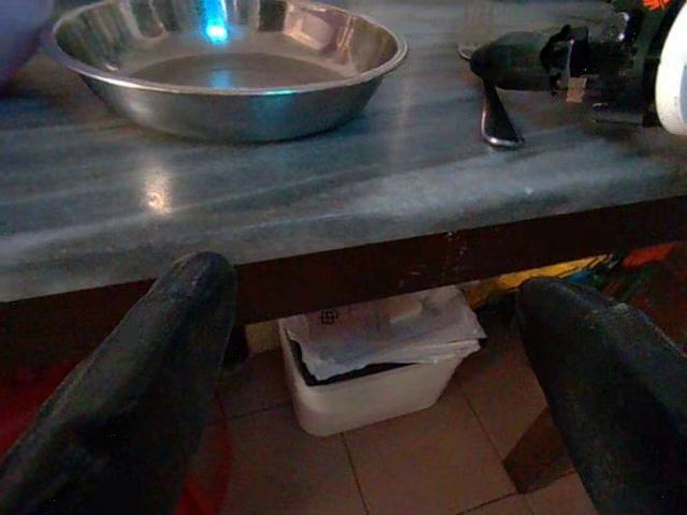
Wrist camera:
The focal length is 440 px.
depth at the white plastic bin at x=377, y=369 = 26 inches
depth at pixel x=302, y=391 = 27 inches
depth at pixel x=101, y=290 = 6 inches
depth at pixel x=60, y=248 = 5 inches
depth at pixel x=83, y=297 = 6 inches
